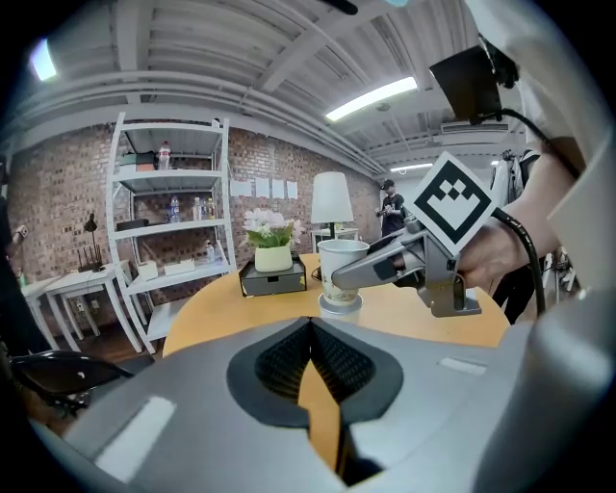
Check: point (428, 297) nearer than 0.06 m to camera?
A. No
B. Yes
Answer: A
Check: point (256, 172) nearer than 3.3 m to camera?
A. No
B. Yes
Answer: B
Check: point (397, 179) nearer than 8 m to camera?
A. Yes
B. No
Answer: A
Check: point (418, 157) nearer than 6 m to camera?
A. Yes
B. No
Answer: A
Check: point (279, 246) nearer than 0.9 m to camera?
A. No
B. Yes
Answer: B
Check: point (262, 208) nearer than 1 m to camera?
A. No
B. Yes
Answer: A
